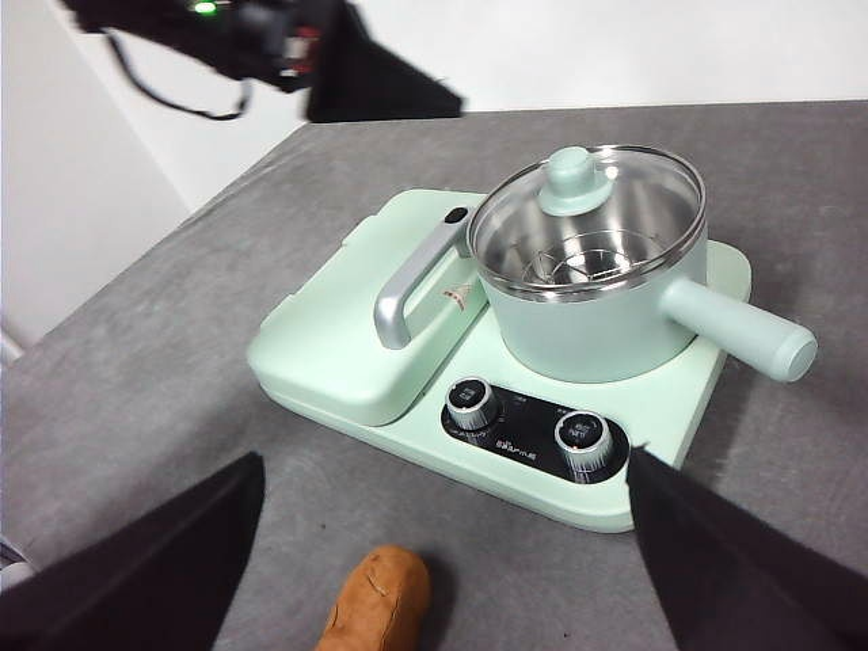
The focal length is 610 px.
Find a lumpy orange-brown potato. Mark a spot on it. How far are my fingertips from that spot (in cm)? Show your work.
Where the fingertips would meet: at (449, 470), depth ≈ 12.3 cm
Lumpy orange-brown potato: at (377, 605), depth ≈ 36.4 cm
Ahead = object depth - fingertip depth = 36.4 - 12.3 = 24.1 cm
Right of the fingertips ≈ -4.1 cm
Down from the fingertips ≈ 13.8 cm
Distance = √(ahead² + right² + down²) = √(24.1² + (-4.1)² + 13.8²) = 28.1 cm
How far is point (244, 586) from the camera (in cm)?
45.9
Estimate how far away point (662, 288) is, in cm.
37.1
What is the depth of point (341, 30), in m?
0.33
